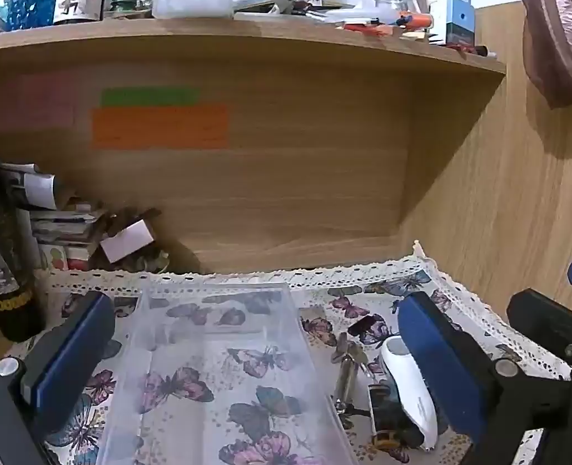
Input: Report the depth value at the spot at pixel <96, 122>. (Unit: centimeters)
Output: Close to 42.7 cm.
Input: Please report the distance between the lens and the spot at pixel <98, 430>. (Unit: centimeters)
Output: About 23.6 cm.
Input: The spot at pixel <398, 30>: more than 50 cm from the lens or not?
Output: no
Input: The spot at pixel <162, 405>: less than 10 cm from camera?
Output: no
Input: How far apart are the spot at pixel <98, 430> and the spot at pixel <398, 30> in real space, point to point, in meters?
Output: It's about 0.478 m.
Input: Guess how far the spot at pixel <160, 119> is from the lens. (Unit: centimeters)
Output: 45.4 cm, roughly.
